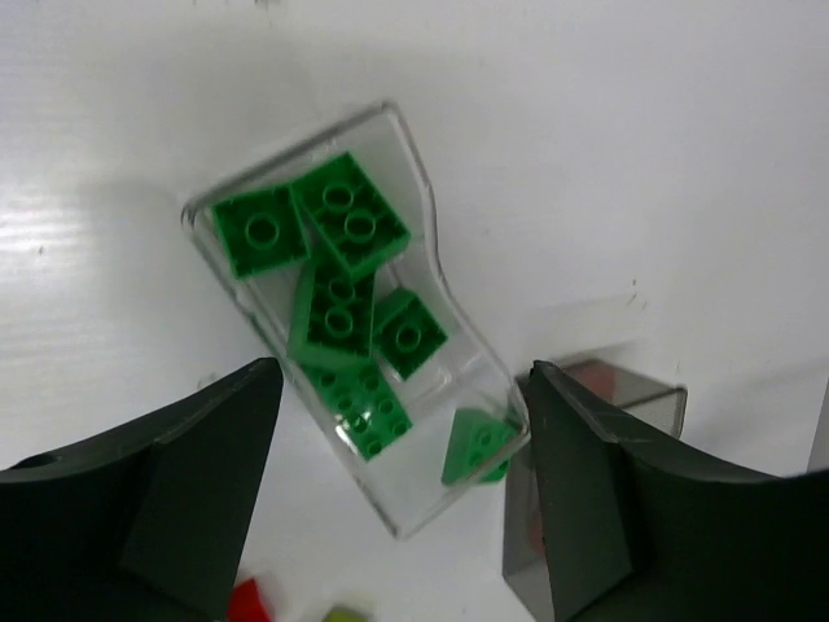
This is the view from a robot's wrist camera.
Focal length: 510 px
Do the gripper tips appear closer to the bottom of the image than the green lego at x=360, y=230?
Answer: yes
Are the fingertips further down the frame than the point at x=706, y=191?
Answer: yes
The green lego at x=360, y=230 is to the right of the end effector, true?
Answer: no
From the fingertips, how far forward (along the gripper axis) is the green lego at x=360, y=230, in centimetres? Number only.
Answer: 7.9
